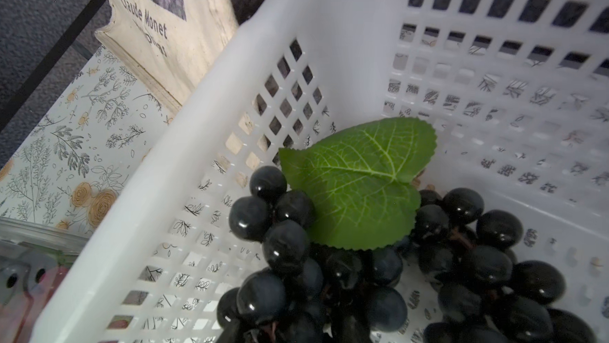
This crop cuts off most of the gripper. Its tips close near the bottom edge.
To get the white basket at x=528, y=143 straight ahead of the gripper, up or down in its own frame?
It's up.
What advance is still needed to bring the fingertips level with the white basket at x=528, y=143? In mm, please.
59 mm or so.
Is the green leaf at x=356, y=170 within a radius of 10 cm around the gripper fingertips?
Yes
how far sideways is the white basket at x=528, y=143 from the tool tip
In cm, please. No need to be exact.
Something like 12 cm to the right.
